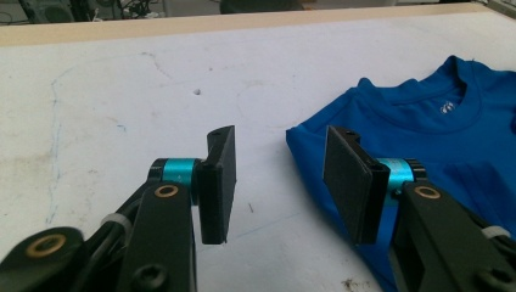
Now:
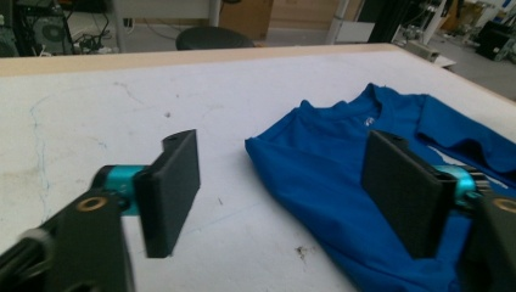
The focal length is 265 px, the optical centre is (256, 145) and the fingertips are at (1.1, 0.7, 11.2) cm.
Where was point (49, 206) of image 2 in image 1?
[56, 200]
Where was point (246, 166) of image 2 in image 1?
[285, 162]
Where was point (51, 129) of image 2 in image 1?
[70, 107]
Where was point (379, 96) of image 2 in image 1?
[462, 73]
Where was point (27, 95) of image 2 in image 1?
[51, 66]
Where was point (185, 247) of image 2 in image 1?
[205, 267]
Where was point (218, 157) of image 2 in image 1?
[253, 148]
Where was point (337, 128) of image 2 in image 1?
[405, 115]
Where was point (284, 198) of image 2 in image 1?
[329, 210]
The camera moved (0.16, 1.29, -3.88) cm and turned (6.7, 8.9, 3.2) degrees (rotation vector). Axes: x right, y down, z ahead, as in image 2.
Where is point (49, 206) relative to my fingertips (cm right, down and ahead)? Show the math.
Same point in image 1: (56, 200)
Lens distortion: small
With the camera's turn undone = (56, 200) rotated by (-6.7, -8.9, -3.2) degrees = (-23, 259)
Disparity in x = -23 − 49 = -72 px
Pixels from centre = -23 − 256 = -279 px
Depth = (focal length × move right − pixels from centre × move ahead) / disparity = (265 × 0.16 − (-279) × (-3.88)) / (-72) = (42.4 − 1082.52) / (-72) = -1040.12 / (-72) = 14.4 cm
Right of the camera ≈ -11.4 cm
Down from the camera ≈ 3.4 cm
Offset = (right, down, depth) − fingertips = (-11.4, 3.4, 14.4) − (1.1, 0.7, 11.2) = (-12.5, 2.7, 3.2) cm
Between the fingers? no
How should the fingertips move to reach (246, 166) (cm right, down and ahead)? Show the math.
Same point in image 1: (285, 162)
Lens distortion: small
With the camera's turn undone = (285, 162) rotated by (-6.7, -8.9, -3.2) degrees = (246, 193)
Disparity in y = 193 − 166 = 27 px
Pixels from centre = 193 − 145 = 48 px
Depth = (focal length × move down − pixels from centre × move ahead) / disparity = (265 × 1.29 − 48 × (-3.88)) / 27 = (341.85 − (-186.24)) / 27 = 528.09 / 27 = 19.6 cm
Right of the camera = (x − centre x) × depth / focal length = (246 − 256) × 19.6 / 265 = -0.7 cm
Down from the camera = (y − centre y) × depth / focal length = (166 − 145) × 19.6 / 265 = 1.6 cm
Offset = (right, down, depth) − fingertips = (-0.7, 1.6, 19.6) − (1.1, 0.7, 11.2) = (-1.8, 0.9, 8.4) cm
Between the fingers? no
